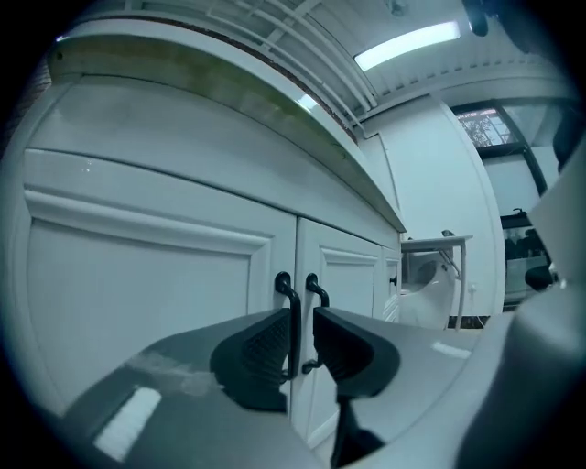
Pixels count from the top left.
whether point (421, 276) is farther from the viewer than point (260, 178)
yes
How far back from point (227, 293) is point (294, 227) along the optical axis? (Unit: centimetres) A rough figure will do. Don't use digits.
three centimetres
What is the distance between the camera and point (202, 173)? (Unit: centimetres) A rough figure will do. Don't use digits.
ten centimetres
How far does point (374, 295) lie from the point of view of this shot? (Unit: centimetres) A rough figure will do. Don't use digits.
twenty-seven centimetres
